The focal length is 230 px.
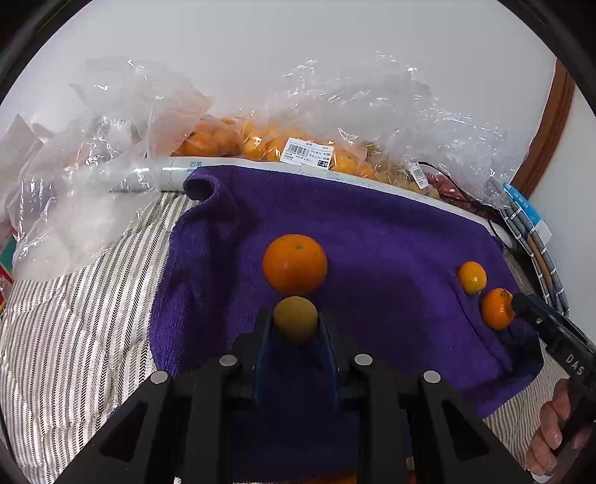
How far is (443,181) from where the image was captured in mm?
310

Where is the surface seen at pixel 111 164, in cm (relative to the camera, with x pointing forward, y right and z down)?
(12.0, -13.7, -7.0)

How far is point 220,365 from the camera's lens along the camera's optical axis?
7.5cm

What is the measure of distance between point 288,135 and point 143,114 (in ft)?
0.568

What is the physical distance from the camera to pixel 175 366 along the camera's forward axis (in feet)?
0.271

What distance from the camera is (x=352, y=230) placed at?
205 mm

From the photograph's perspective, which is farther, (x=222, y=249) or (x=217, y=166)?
(x=217, y=166)

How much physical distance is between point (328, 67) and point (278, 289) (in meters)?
0.309

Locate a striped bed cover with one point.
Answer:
(75, 317)

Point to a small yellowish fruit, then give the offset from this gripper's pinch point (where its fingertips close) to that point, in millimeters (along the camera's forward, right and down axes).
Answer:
(296, 322), offset (-19, 1, -3)

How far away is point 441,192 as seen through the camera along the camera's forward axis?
1.040ft

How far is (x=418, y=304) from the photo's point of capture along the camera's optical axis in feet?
0.555

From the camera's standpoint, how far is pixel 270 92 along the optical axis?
0.829ft

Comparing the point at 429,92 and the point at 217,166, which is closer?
the point at 217,166

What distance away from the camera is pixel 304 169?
205mm

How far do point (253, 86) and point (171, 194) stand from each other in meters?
0.193

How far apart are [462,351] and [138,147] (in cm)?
32.2

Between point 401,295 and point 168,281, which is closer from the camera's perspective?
point 168,281

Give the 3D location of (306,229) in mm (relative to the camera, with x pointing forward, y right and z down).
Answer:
(195, 10, -24)
